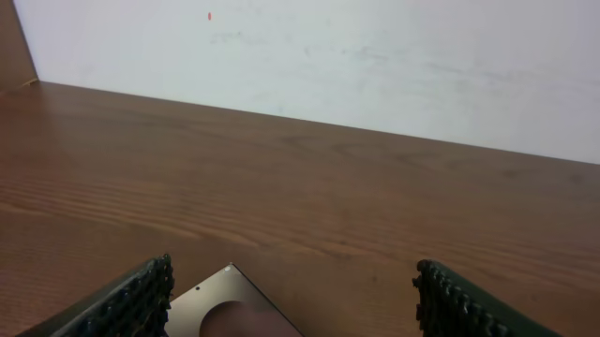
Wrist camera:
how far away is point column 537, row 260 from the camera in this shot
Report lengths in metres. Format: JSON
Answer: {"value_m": 0.358}
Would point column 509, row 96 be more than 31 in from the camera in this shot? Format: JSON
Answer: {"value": false}
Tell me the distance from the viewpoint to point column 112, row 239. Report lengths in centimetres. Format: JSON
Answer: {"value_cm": 29.9}
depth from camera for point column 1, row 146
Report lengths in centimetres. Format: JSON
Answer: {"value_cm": 40.2}
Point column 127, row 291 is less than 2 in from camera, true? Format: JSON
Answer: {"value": false}
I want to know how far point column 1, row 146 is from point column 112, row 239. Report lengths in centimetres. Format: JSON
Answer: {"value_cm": 25.7}
